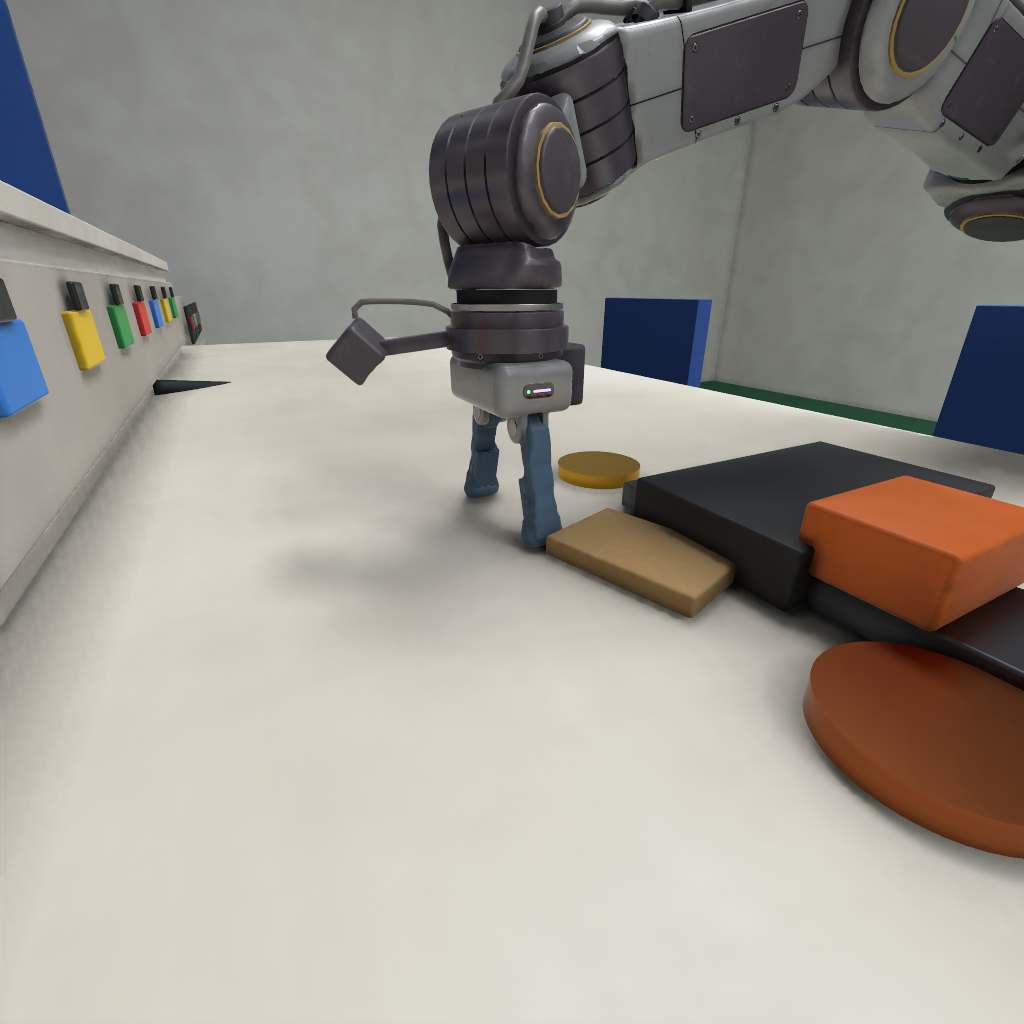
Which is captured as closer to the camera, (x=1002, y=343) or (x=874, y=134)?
(x=1002, y=343)

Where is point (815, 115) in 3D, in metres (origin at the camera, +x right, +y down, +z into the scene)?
(2.669, -3.486, 4.465)

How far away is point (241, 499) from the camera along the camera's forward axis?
0.368 m

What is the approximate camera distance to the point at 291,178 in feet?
11.309

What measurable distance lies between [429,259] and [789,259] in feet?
11.394

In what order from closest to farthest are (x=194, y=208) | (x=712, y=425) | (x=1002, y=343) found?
(x=712, y=425)
(x=1002, y=343)
(x=194, y=208)

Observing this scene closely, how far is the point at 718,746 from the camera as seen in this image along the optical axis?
0.169m

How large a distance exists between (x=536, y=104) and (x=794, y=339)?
573.0cm

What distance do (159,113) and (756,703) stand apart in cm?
436.4

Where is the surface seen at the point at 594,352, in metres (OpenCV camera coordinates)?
(0.822, -1.589, 5.060)

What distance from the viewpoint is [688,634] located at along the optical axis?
0.733 ft

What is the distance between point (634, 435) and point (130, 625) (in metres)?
0.443

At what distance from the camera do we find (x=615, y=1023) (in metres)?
0.105

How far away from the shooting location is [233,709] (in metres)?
0.184

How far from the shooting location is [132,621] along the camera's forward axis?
23.3 cm

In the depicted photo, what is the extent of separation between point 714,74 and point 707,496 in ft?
0.760

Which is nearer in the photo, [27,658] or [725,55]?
[27,658]

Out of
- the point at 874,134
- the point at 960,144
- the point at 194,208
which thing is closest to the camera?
the point at 960,144

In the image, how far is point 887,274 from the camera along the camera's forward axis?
4.207m

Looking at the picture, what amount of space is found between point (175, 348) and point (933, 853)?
1222 millimetres

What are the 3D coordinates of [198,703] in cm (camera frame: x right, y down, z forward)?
(-11.5, 7.0, 18.6)

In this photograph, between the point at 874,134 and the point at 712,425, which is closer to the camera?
the point at 712,425

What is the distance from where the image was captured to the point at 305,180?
11.439ft
